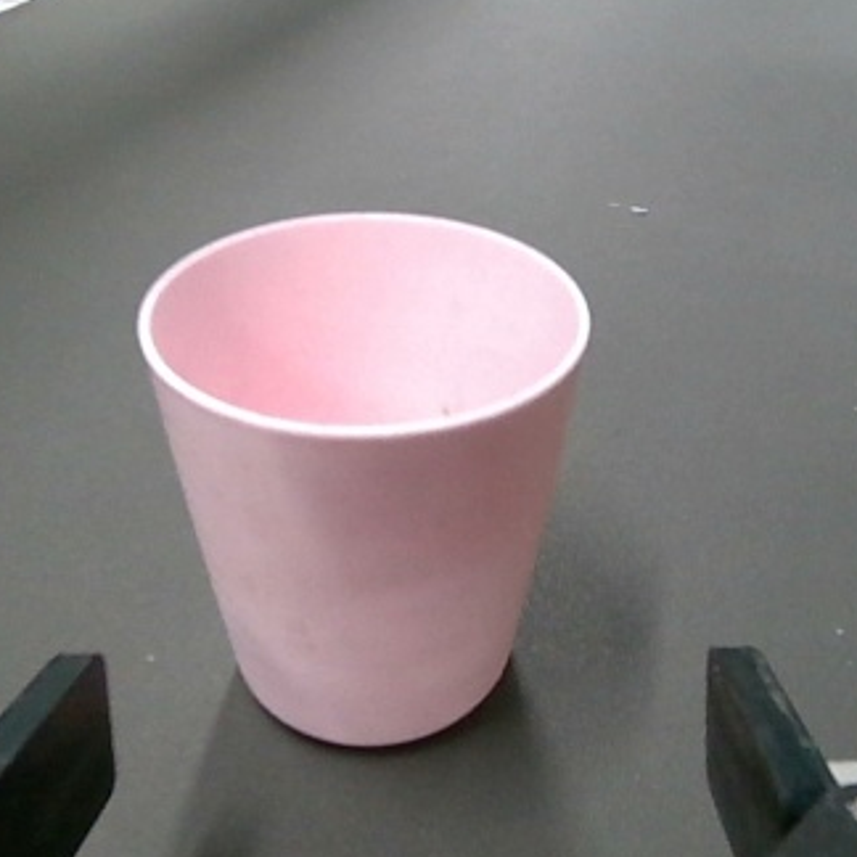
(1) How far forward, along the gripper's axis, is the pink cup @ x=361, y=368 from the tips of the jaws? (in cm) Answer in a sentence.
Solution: Along the gripper's pointing direction, the pink cup @ x=361, y=368 lies ahead of the fingertips by 5.9 centimeters.
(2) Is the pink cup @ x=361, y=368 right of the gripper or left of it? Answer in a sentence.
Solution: The side of the gripper that the pink cup @ x=361, y=368 is on is the left.
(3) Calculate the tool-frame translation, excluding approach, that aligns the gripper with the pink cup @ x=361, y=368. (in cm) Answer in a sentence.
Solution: To center the pink cup @ x=361, y=368 on the tool axis, the gripper moves 1.5 centimeters left and 5.0 centimeters up.
